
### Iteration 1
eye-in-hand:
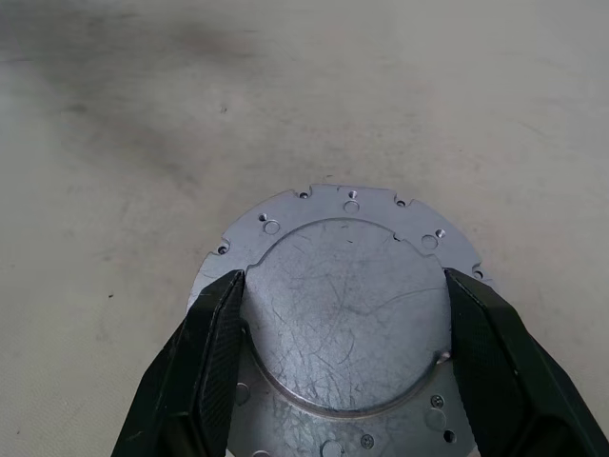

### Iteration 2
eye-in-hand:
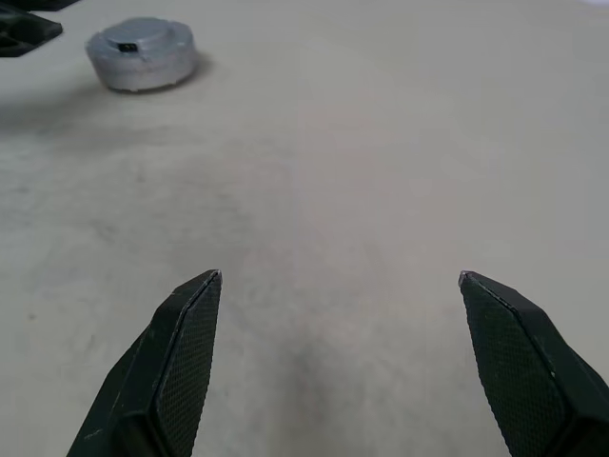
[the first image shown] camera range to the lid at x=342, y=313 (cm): 9.6
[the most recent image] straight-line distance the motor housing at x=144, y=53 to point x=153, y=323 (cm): 29.2
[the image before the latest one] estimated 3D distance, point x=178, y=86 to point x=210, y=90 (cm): 1.9
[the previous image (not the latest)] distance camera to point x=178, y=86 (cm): 21.4
